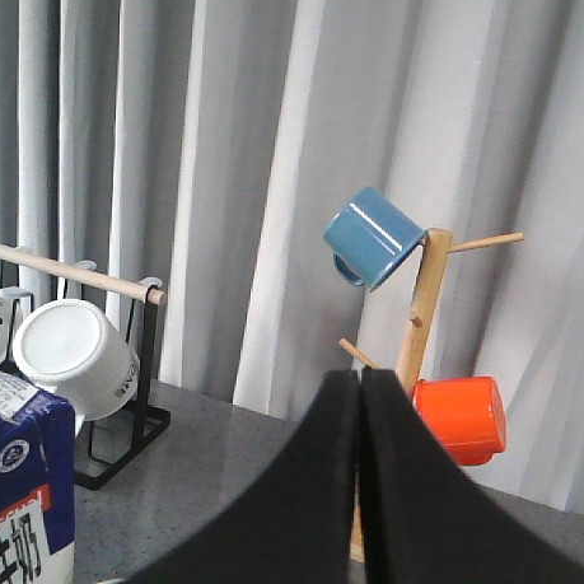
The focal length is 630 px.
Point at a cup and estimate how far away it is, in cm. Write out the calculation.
Position in the image: (370, 237)
Endpoints: (336, 215), (399, 265)
Size in the image = sqrt((399 - 336)^2 + (265 - 215)^2) = 80 px
Physical size: about 7.1 cm
Distance = focal length * physical size / size in the image = 630 * 7.1 / 80 = 55.9 cm
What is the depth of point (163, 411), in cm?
69.6
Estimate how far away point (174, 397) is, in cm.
75.1
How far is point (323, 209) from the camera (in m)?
0.688
